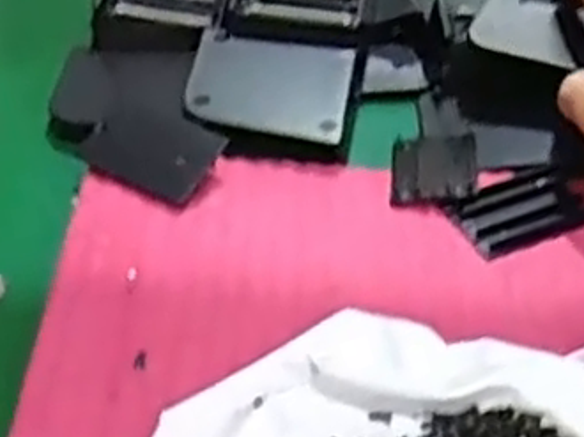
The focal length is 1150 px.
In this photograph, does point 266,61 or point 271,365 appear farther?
point 266,61

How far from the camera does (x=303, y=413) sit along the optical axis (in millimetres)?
381

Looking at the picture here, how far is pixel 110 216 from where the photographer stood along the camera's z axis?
45.6 cm

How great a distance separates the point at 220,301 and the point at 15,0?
0.867 ft

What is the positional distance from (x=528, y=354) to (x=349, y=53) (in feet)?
0.57

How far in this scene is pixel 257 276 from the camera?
17.10 inches

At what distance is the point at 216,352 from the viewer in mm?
402

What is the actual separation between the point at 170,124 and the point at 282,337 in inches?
4.97

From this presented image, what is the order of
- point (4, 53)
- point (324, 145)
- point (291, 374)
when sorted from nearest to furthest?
point (291, 374) < point (324, 145) < point (4, 53)

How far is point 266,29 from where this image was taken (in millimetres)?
527

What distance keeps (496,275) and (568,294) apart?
0.03m

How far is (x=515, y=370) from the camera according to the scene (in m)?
0.39

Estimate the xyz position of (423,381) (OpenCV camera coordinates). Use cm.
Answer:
(4.5, 5.6, 38.9)

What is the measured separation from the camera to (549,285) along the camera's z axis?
0.44 metres

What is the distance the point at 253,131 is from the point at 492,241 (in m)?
0.11

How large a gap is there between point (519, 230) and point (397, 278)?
0.187 feet

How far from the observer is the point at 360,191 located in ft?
1.58

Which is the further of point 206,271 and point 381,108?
point 381,108

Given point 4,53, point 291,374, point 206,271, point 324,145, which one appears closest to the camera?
point 291,374

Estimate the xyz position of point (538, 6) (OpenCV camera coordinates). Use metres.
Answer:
(0.115, -0.099, 0.545)

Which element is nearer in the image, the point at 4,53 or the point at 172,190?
the point at 172,190

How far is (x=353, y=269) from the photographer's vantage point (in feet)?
1.46

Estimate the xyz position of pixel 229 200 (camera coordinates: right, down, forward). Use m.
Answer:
(-0.026, -0.007, 0.470)
